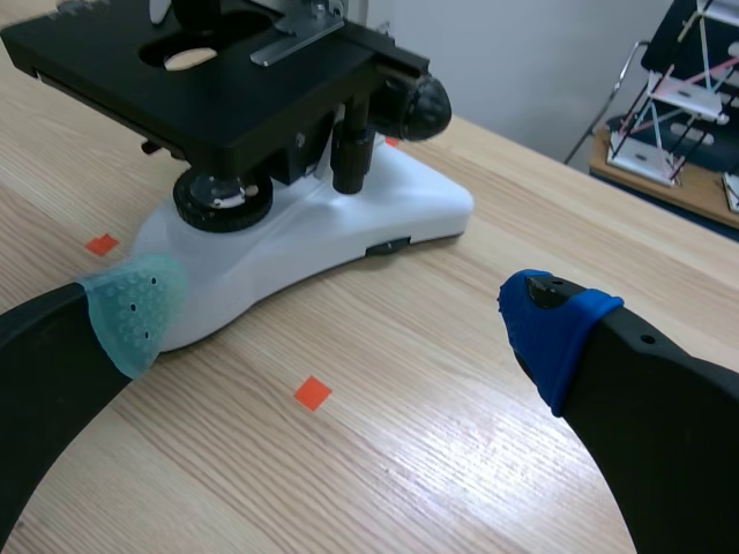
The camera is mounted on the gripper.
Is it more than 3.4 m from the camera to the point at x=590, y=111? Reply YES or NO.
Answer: NO
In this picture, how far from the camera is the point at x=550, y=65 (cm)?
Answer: 129.2 cm
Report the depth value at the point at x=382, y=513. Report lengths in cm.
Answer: 27.4 cm
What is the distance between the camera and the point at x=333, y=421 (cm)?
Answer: 30.4 cm
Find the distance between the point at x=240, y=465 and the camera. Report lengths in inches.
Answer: 11.0 in
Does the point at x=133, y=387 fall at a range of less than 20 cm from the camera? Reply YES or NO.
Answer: NO
